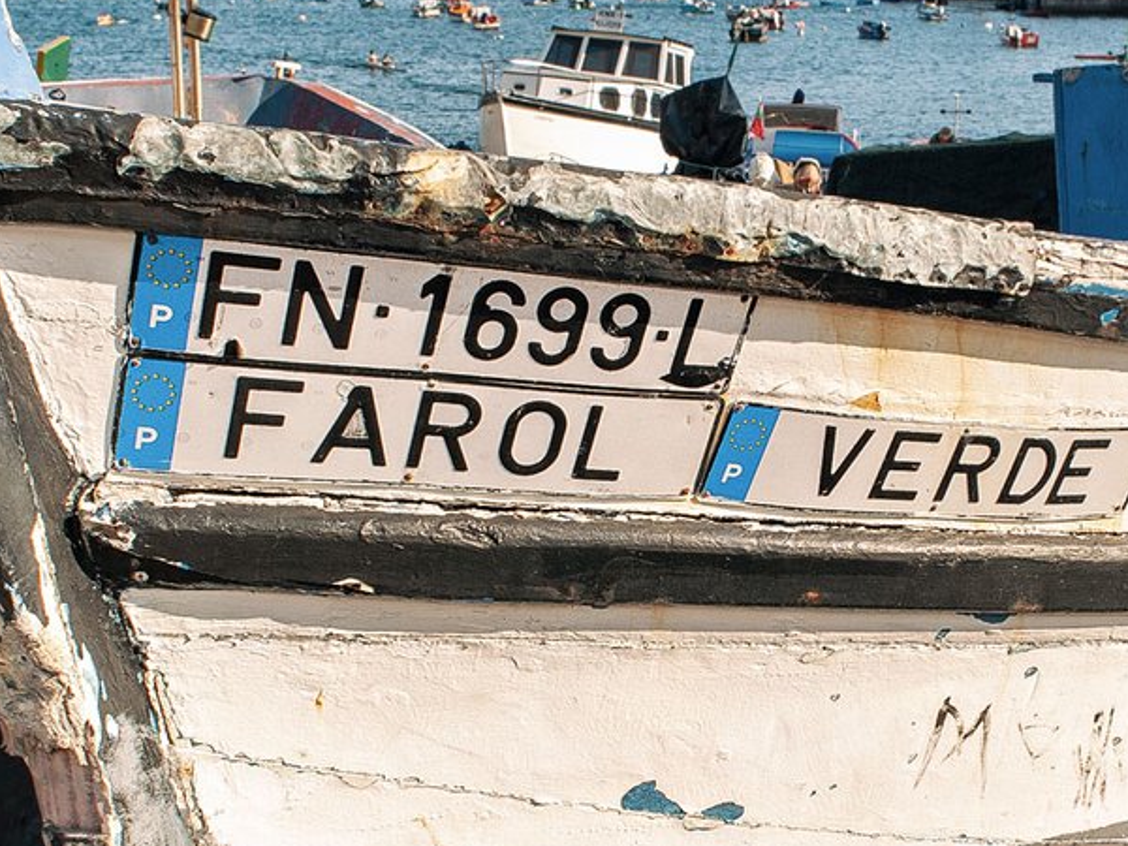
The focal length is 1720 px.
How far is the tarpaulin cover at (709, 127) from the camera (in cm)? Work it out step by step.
Edge pixels: (709, 77), (708, 177)
Actual span ≈ 22.2 cm
Span in the image = √((709 - 708)² + (177 - 77)²) = 100 px
Depth = focal length × actual span / span in the image = 1720 × 22.2 / 100 = 381.8 cm
